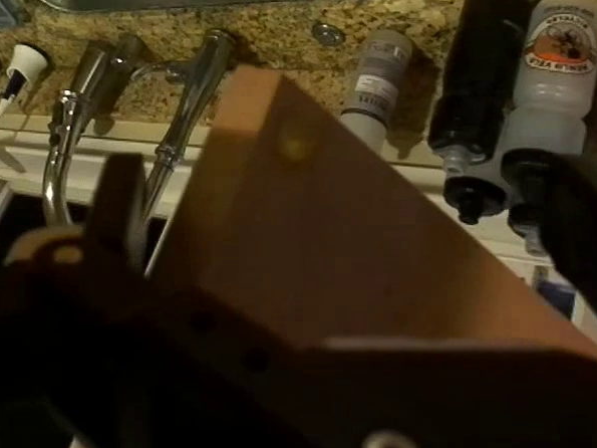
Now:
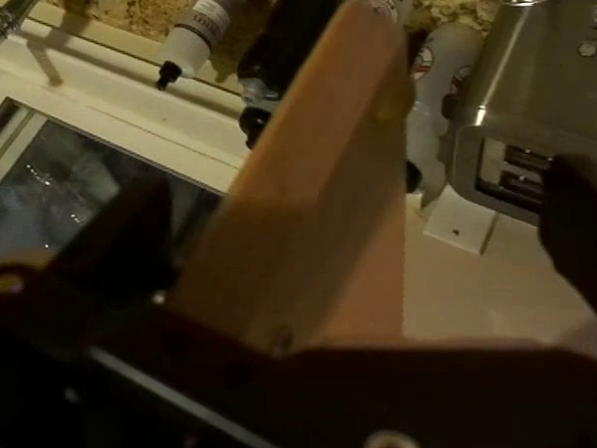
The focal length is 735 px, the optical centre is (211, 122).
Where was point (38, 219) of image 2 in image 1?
hidden
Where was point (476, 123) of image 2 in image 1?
out of view
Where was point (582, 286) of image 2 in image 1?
on the gripper
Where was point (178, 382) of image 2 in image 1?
on the gripper
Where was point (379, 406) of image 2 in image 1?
on the gripper
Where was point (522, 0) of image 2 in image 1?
out of view
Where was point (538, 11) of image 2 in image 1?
out of view
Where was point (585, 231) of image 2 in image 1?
on the gripper
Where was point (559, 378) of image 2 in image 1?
on the gripper
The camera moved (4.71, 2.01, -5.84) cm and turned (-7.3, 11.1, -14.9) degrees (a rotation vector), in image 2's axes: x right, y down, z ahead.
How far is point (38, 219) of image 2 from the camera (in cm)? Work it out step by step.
Same point in image 1: hidden, so can't triangulate
Depth ≈ 124.7 cm
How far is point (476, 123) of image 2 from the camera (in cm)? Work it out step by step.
Same point in image 1: out of view, so can't triangulate
Depth ≈ 70.8 cm
